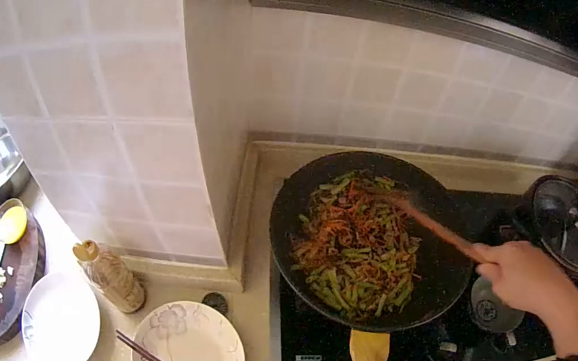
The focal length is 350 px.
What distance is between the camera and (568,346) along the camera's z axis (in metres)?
0.22

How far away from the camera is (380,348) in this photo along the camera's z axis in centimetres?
39.8

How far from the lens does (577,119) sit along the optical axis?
65.0 centimetres

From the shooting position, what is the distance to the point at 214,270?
22.52 inches

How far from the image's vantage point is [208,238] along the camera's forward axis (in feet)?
1.65

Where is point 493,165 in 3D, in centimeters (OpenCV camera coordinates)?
(50.9, -4.2, 77.6)

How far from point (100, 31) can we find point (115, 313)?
19.43 inches

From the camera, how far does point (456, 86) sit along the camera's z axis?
652mm

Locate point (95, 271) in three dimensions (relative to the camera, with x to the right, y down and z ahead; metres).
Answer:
(-0.294, 0.126, 0.454)

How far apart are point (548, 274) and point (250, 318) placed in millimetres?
471

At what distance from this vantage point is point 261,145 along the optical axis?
761 millimetres

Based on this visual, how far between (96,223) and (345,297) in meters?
0.41

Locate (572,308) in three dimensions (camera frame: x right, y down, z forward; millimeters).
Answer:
(253, 120, 229)

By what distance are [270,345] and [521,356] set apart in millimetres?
477

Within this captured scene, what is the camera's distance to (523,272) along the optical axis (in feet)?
0.90

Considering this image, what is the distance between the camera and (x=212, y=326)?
541 millimetres
